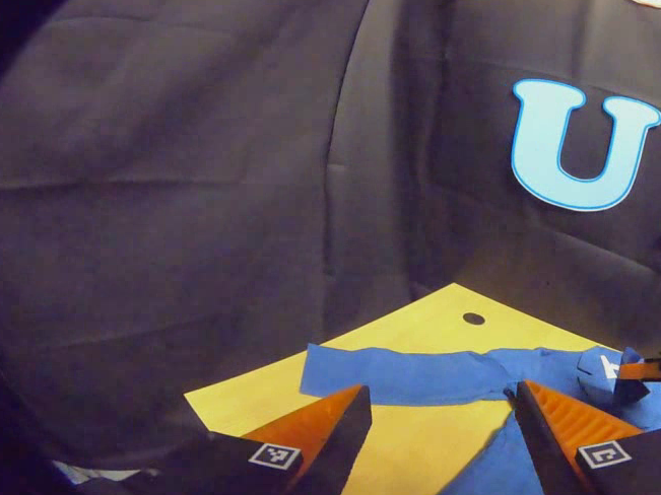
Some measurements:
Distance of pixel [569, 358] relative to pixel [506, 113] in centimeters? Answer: That's roughly 59.7 cm.
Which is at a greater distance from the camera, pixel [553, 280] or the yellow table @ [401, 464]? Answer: The more distant is pixel [553, 280].
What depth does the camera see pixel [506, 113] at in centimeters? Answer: The camera is 55.9 cm from pixel [506, 113].
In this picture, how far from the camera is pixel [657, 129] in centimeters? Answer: 31.8 cm, roughly.
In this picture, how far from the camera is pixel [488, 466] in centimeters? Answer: Around 26.4 cm.
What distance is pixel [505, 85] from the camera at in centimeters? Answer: Somewhere near 53.7 cm.
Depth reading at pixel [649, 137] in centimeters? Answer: Around 33.8 cm.
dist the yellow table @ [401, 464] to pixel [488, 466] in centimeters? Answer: It's about 10.3 cm.
